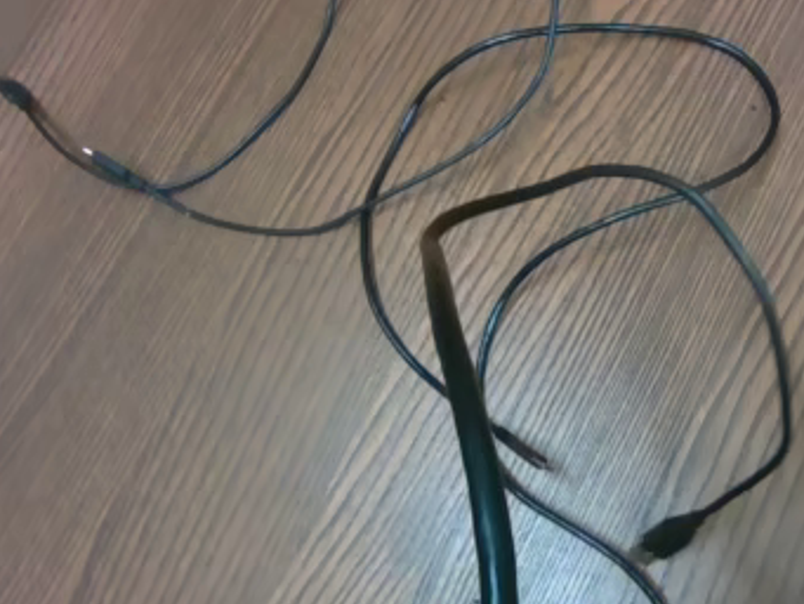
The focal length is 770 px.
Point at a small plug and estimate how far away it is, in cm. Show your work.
Location: (666, 539)
Edges: (637, 558), (702, 515)
Span in the image = √((702 - 637)² + (558 - 515)²) = 78 px
True span ≈ 4.1 cm
Distance = focal length × true span / span in the image = 770 × 4.1 / 78 = 40.5 cm
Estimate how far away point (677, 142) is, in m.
0.44
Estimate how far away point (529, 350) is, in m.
0.43
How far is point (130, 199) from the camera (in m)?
0.51
